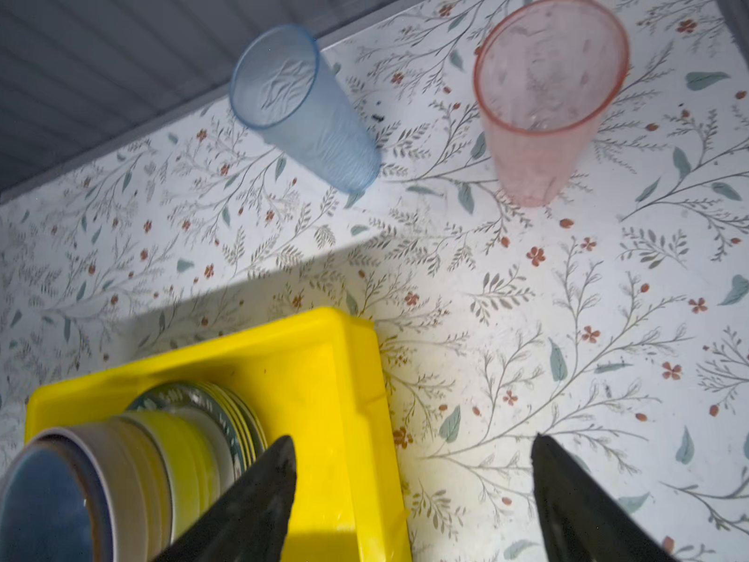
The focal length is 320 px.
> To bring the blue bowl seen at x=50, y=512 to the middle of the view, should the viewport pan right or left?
left
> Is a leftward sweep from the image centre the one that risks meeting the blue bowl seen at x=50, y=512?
yes
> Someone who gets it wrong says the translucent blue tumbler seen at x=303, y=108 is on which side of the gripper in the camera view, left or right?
right
